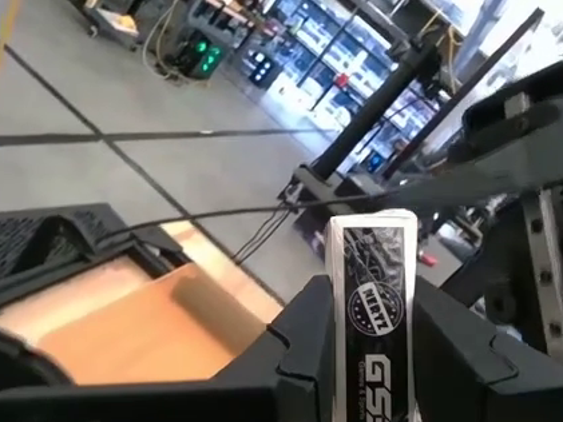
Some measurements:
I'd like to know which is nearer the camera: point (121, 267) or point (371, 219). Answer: point (371, 219)
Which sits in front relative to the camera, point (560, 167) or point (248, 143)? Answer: point (560, 167)
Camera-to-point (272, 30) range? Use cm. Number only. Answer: 511.1
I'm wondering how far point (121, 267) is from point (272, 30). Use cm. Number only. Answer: 502.7
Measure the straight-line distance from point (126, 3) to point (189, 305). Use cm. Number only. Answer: 425.3
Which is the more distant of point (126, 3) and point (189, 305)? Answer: point (126, 3)
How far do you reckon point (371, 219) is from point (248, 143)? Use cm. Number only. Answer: 413.6
